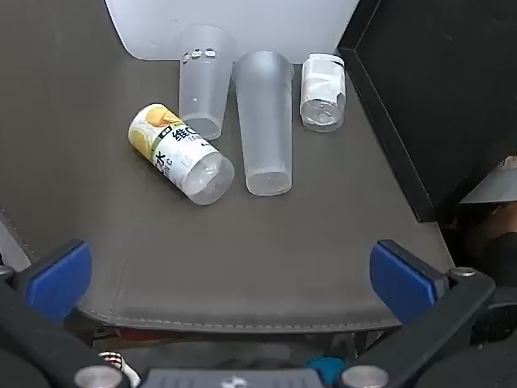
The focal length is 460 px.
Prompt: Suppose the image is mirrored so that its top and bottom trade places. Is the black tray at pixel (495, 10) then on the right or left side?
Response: Right

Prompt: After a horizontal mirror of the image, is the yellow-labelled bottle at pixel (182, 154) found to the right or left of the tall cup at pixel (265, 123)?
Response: Right

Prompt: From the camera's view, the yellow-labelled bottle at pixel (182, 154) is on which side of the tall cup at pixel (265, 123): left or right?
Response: Left

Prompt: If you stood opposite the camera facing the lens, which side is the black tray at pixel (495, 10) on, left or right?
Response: Left

